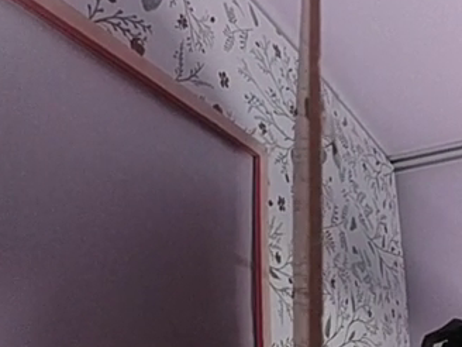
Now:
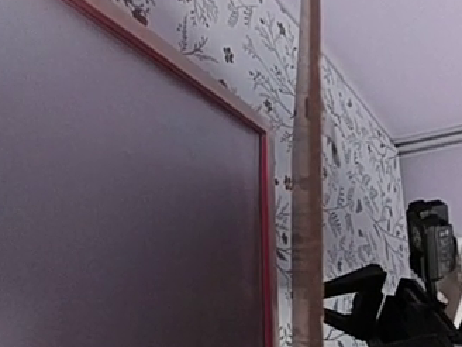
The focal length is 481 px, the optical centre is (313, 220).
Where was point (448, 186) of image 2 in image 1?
[444, 204]
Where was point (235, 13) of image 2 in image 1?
[231, 37]
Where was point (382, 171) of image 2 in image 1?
[377, 188]
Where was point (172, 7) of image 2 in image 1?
[169, 35]
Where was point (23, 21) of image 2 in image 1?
[24, 54]
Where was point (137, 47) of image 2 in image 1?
[133, 75]
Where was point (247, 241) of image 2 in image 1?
[240, 260]
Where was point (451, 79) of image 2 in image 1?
[447, 98]
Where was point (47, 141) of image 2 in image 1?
[47, 168]
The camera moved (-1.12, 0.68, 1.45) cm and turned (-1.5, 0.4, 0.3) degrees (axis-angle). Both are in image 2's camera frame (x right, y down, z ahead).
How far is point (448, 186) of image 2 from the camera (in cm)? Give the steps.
Match in image 1: (444, 204)
Lens distortion: small
Without the rotation = (444, 204) rotated by (1.5, -0.4, -0.3) degrees = (440, 191)
Disparity in x = 440 - 448 = -8 px, too small to triangulate
Depth: about 97.4 cm
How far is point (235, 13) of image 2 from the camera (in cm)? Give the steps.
Match in image 1: (231, 37)
Lens distortion: too large to triangulate
Depth: about 43.9 cm
